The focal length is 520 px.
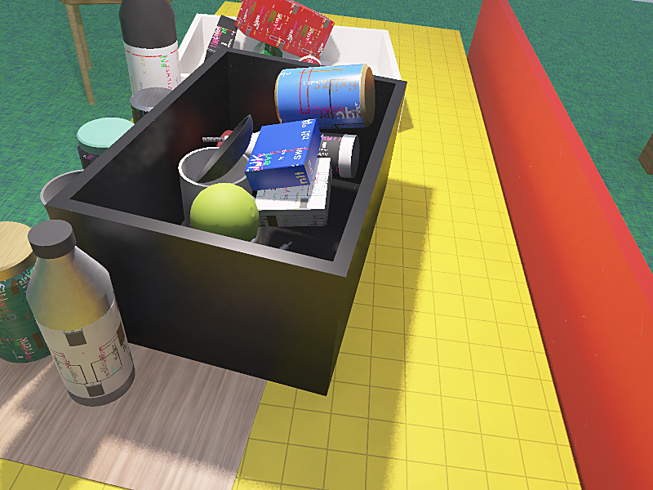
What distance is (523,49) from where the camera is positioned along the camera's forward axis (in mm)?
936

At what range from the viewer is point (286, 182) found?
55.0 centimetres

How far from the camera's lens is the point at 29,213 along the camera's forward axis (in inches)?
69.16

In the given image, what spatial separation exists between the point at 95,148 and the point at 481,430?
1.713 ft

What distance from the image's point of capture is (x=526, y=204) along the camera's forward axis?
0.814 metres

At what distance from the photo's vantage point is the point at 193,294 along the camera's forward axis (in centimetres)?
46.1

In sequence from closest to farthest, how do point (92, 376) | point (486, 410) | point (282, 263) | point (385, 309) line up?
point (282, 263)
point (92, 376)
point (486, 410)
point (385, 309)

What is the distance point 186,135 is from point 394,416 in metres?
0.407

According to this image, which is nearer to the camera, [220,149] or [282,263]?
[282,263]

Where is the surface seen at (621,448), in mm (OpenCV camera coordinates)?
(277, 191, 485)

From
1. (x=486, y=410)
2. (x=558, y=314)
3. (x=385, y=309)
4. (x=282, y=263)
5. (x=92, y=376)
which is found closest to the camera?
(x=282, y=263)

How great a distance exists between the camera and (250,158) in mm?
562

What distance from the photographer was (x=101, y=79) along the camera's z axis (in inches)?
99.34

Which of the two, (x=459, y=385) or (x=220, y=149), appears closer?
(x=459, y=385)

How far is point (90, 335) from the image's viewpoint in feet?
1.386

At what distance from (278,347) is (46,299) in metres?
0.198

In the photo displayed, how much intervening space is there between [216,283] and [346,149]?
252mm

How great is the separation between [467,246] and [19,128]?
6.904ft

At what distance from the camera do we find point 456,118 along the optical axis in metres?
0.985

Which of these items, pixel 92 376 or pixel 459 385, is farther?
pixel 459 385

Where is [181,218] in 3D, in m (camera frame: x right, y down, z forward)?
(-0.191, -0.035, 0.679)

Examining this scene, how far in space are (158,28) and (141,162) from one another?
28.0 centimetres

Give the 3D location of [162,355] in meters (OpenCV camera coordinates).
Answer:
(-0.169, 0.114, 0.533)
